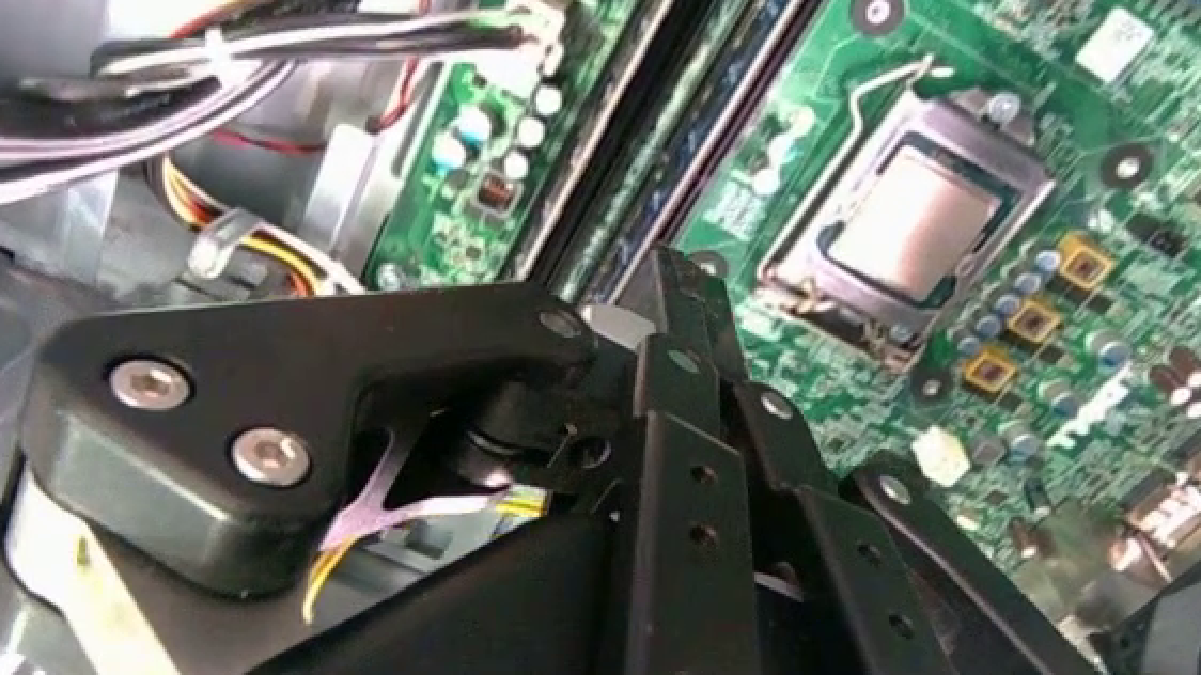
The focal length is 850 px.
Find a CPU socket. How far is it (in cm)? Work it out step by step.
Pixel: (911, 214)
Edges: (820, 325), (987, 119)
Size in pixels = √((987 − 820)² + (325 − 119)²) = 265 px
Physical size ≈ 6.6 cm
Distance = focal length × physical size ÷ size in pixels = 850 × 6.6 ÷ 265 = 21.2 cm
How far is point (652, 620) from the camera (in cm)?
7.1
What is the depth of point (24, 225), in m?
0.181
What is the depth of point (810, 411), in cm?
25.0
